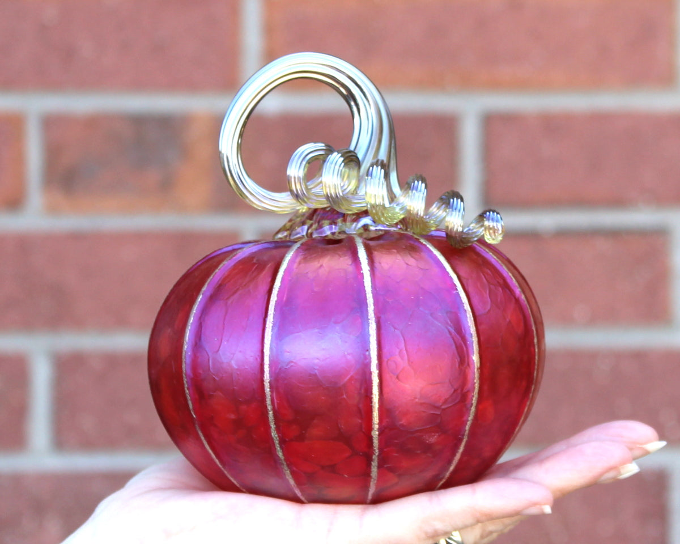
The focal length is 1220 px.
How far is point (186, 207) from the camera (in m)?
0.569
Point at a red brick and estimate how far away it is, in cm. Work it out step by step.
Position in the image: (194, 159)
Edge pixels: (48, 169), (453, 142)
Apparent span = √((453 - 48)² + (169 - 142)²) = 406 px
Real span ≈ 18.9 cm
Depth = focal length × real span / apparent span = 1220 × 18.9 / 406 = 56.8 cm
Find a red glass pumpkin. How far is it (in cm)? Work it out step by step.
Position in the image: (349, 346)
Edge pixels: (152, 387), (536, 309)
Apparent span = √((536 - 152)² + (387 - 309)²) = 392 px
Real span ≈ 12.1 cm
Depth = focal length × real span / apparent span = 1220 × 12.1 / 392 = 37.7 cm
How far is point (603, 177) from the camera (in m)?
0.563
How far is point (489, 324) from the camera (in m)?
0.382
